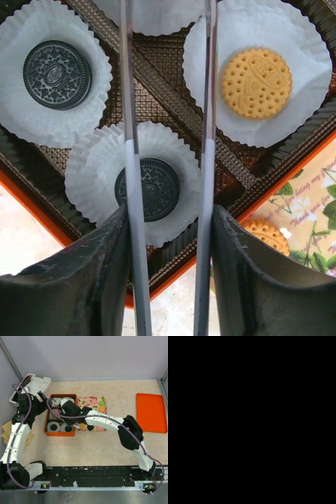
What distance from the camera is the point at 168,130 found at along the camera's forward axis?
20.2 cm

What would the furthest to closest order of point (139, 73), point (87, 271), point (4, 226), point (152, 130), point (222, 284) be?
point (4, 226) → point (152, 130) → point (139, 73) → point (222, 284) → point (87, 271)

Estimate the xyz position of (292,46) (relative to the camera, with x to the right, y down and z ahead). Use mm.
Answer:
(84, -82, 201)

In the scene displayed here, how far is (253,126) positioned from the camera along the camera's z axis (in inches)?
8.17

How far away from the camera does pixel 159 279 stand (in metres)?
0.189

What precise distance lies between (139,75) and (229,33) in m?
0.073

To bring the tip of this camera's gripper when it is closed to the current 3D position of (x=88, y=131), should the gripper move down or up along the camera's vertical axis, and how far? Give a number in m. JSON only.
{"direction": "up", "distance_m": 0.047}

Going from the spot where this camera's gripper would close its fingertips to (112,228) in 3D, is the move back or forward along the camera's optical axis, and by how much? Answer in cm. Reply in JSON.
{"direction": "back", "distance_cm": 3.9}

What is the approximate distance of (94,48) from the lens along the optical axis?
0.202 meters

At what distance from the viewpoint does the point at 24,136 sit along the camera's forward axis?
21.3 centimetres

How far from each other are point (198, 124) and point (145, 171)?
56 millimetres

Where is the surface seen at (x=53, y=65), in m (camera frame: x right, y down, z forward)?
(-0.078, -0.070, 0.210)

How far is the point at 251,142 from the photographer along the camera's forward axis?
0.680ft

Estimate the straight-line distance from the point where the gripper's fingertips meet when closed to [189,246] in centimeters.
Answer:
5.0

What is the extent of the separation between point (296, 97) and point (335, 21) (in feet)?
0.164

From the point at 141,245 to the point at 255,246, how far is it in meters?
0.056

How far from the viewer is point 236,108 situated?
205 mm

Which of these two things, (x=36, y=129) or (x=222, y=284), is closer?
(x=222, y=284)

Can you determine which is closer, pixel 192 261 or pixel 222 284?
pixel 222 284

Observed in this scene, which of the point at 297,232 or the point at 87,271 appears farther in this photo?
the point at 297,232

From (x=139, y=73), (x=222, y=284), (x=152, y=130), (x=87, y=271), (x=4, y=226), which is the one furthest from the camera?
(x=4, y=226)

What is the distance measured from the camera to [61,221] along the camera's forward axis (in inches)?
7.54

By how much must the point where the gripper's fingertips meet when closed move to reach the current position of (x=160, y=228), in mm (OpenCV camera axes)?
(-8, 22, 71)

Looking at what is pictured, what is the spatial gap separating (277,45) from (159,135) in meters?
0.101

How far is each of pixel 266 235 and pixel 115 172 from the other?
0.118m

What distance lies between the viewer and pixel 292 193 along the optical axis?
22.1 centimetres

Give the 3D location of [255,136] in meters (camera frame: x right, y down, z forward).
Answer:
(0.061, -0.022, 0.207)
